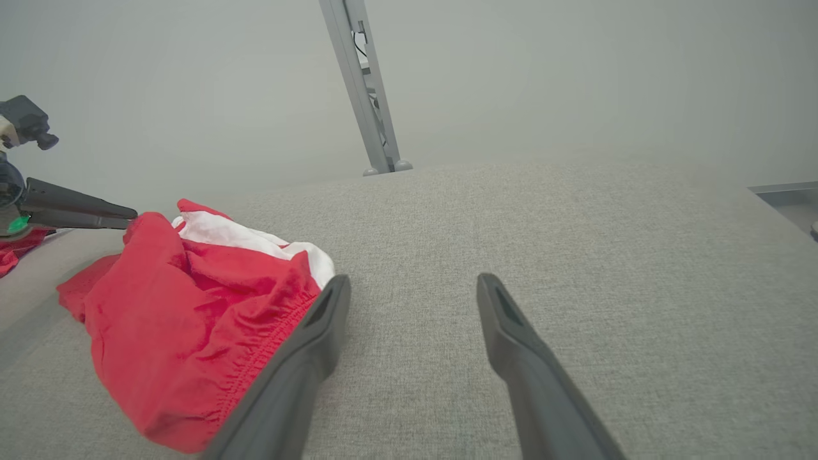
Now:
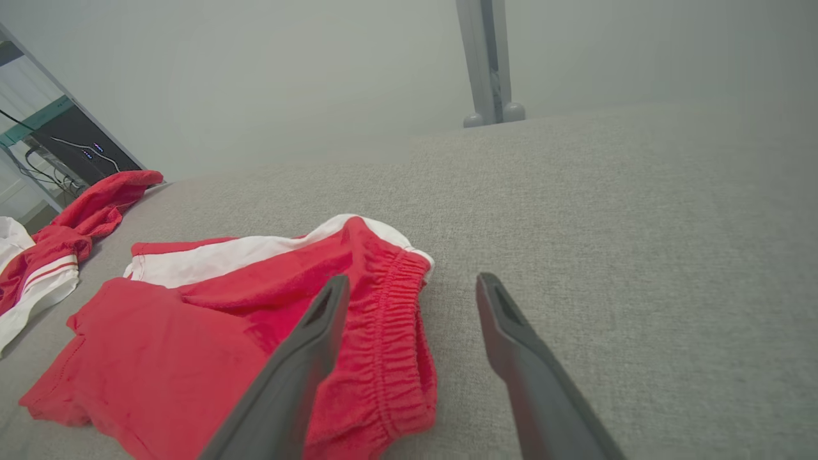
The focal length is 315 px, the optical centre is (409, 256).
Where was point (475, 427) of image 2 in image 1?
hidden
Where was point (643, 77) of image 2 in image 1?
[495, 143]
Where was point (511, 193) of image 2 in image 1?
[354, 223]
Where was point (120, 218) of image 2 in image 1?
[16, 261]
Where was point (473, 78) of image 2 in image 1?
[367, 141]
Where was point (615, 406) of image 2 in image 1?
[378, 347]
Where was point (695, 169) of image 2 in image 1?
[471, 203]
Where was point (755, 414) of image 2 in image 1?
[457, 340]
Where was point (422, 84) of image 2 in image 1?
[325, 144]
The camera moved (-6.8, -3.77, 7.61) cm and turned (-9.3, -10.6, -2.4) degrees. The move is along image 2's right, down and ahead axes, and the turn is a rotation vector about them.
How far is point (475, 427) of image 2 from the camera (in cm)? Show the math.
Same point in image 1: hidden, so can't triangulate
Depth by eye ≈ 13.7 cm
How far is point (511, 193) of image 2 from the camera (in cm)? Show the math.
Same point in image 1: (354, 223)
Lens distortion: small
With the camera's turn undone = (354, 223) rotated by (9.3, 10.6, 2.4) degrees = (415, 170)
Shift in x = 415 - 511 = -96 px
Pixels from centre = 415 - 409 = 6 px
Depth = (focal length × move right - pixels from centre × move ahead) / shift = (315 × (-6.8) - 6 × 7.61) / (-96) = (-2142 - 45.66) / (-96) = -2187.66 / (-96) = 22.8 cm
